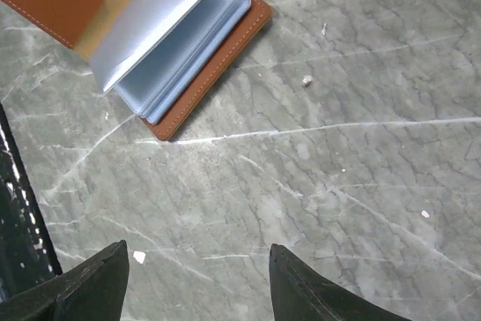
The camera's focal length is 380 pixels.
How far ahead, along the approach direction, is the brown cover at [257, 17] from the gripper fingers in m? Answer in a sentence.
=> The approach depth from the fingertips to the brown cover at [257, 17] is about 0.144 m.
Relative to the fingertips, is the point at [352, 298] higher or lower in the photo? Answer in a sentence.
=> In the photo, the point at [352, 298] appears lower than the fingertips.
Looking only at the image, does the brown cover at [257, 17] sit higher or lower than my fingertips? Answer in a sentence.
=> In the image, the brown cover at [257, 17] appears higher than the fingertips.
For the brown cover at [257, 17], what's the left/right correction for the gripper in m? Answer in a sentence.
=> The horizontal offset in the image from the tool tip to the brown cover at [257, 17] is 0.032 m right.
